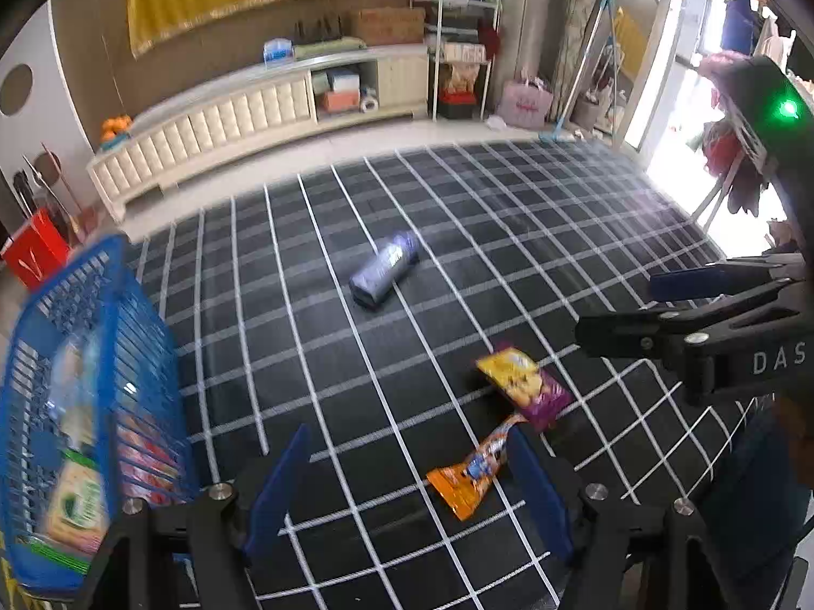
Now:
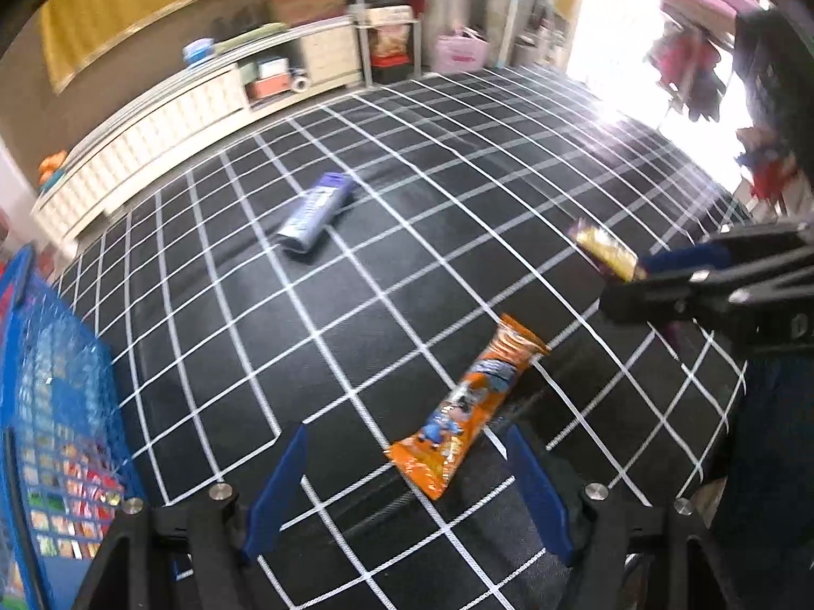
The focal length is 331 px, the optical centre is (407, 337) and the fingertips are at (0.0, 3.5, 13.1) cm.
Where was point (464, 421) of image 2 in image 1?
[496, 466]
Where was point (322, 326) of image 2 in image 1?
[379, 368]
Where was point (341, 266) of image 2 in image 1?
[401, 322]
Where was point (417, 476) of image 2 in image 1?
[453, 503]
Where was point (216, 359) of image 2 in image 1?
[283, 376]
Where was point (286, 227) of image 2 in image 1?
[359, 279]
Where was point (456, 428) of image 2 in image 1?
[490, 471]
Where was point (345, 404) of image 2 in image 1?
[390, 436]
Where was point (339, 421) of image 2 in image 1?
[383, 448]
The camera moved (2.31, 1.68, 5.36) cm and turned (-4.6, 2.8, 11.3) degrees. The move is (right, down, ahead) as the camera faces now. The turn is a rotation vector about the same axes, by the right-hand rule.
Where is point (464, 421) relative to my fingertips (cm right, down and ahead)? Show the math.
In image 1: (496, 466)
Lens distortion: too large to triangulate
Depth ≈ 16.2 cm
Right of the camera ≈ 2.9 cm
Down from the camera ≈ 4.3 cm
Offset = (right, down, depth) − fingertips = (2.9, 4.3, 16.2) − (0.0, 3.5, 13.1) = (2.9, 0.8, 3.1) cm
Between the fingers? no
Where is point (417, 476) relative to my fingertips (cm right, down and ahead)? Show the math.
In image 1: (453, 503)
Lens distortion: too large to triangulate
Depth ≈ 15.1 cm
Right of the camera ≈ 0.5 cm
Down from the camera ≈ 6.8 cm
Offset = (right, down, depth) − fingertips = (0.5, 6.8, 15.1) − (0.0, 3.5, 13.1) = (0.5, 3.3, 2.0) cm
Between the fingers? no
